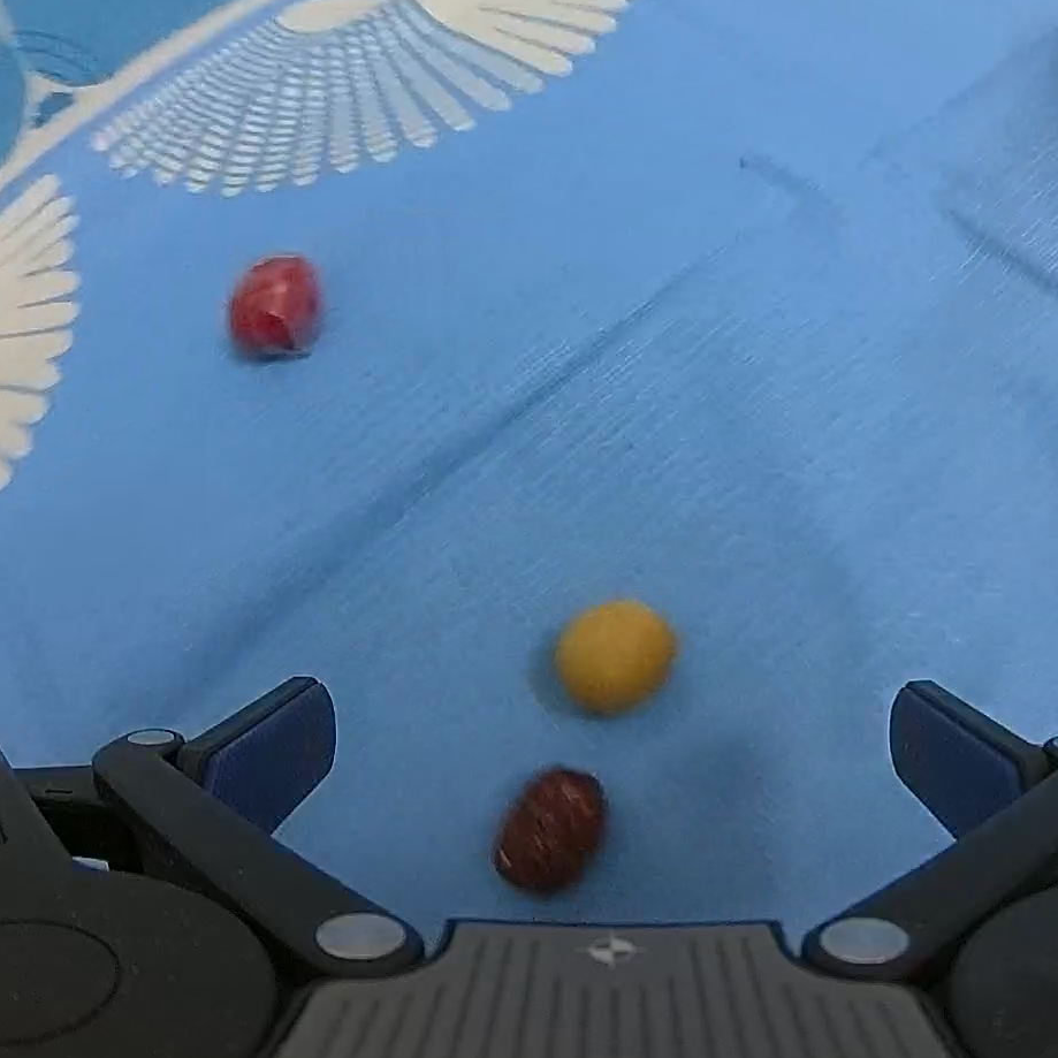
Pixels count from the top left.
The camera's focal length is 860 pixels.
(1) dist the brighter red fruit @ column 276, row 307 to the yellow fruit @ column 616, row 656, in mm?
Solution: Best guess: 145 mm.
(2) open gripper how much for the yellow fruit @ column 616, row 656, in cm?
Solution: About 2.8 cm across.
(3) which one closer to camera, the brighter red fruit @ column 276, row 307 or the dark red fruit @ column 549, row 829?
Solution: The dark red fruit is closer.
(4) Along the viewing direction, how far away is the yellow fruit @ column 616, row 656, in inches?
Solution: Close to 7.4 in.
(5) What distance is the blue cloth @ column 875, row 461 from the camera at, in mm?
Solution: The blue cloth @ column 875, row 461 sits about 214 mm away.
